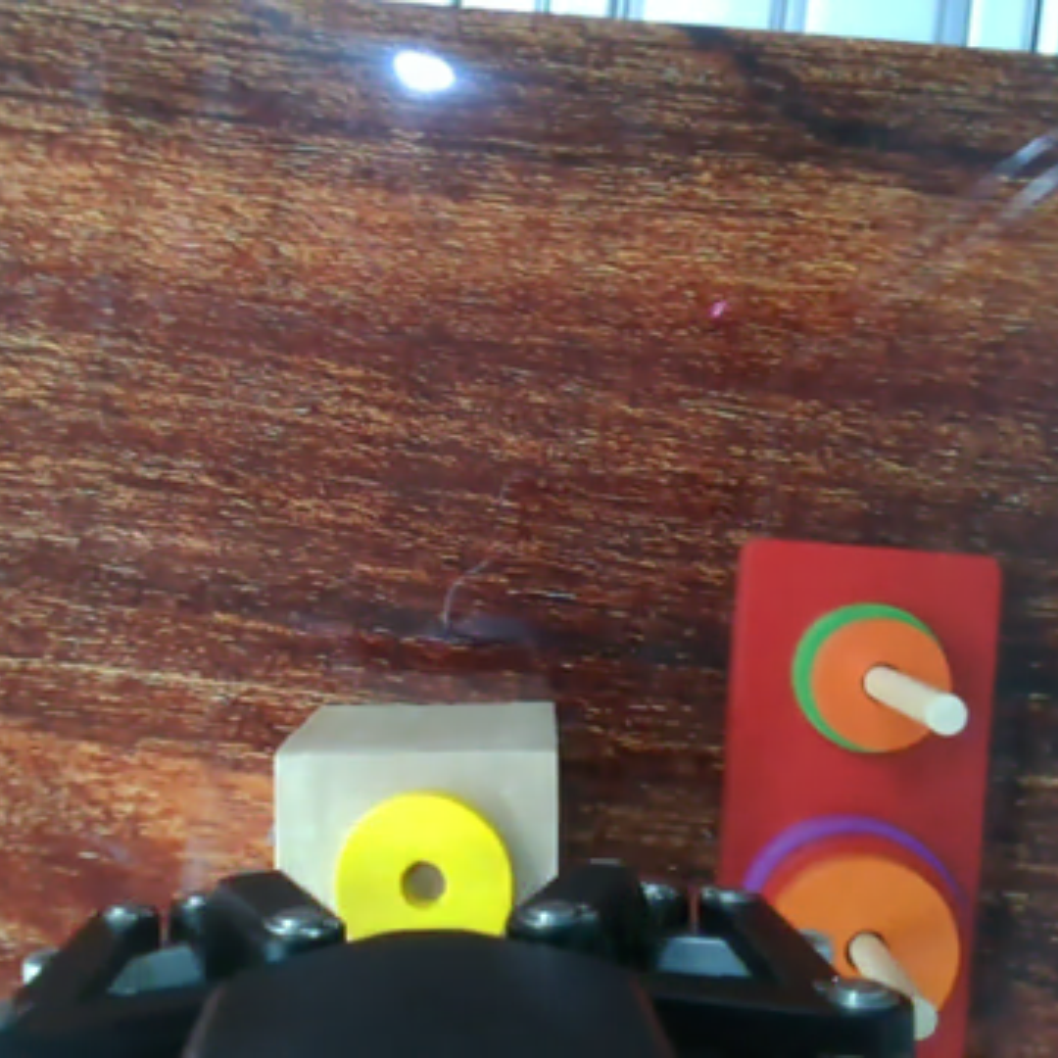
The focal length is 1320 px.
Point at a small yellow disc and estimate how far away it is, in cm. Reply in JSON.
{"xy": [424, 865], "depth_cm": 27.1}
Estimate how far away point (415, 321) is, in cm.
33.3
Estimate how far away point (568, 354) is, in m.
0.331
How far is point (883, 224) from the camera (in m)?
0.327
